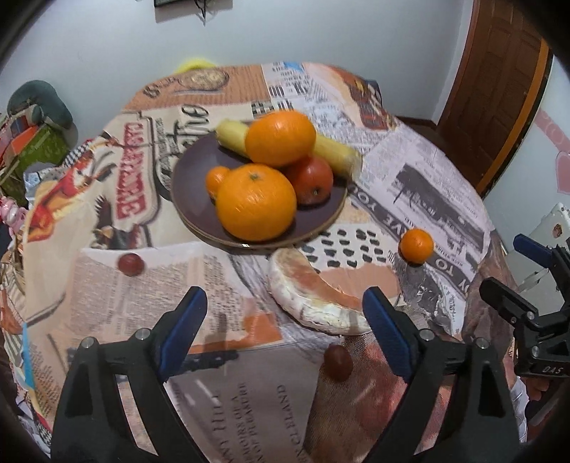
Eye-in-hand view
the point at (281, 414) camera range ... 11.0cm
the point at (191, 175) camera range ... 22.4cm
the point at (393, 326) camera range ... 7.5cm
the point at (350, 192) camera range ... 24.1cm
the point at (177, 129) camera range ... 32.4cm
the point at (118, 280) camera range ... 15.9cm
Distance (the point at (118, 280), the point at (177, 129)) ... 28.1cm
line length the point at (350, 192) to the point at (393, 326) ... 18.8cm
